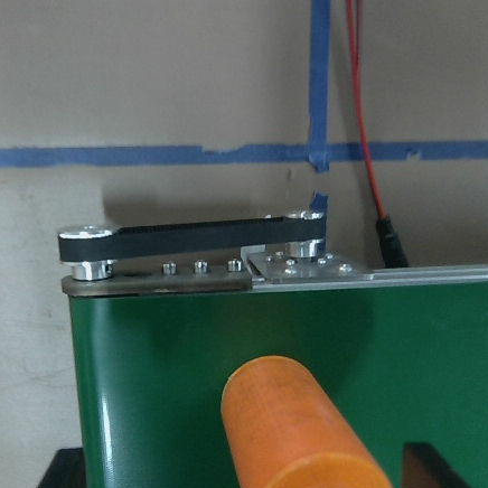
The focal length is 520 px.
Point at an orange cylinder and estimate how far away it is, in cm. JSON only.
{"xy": [311, 481], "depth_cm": 16.3}
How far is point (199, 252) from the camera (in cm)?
23.2
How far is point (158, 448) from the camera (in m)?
0.233
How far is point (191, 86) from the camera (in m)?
0.268
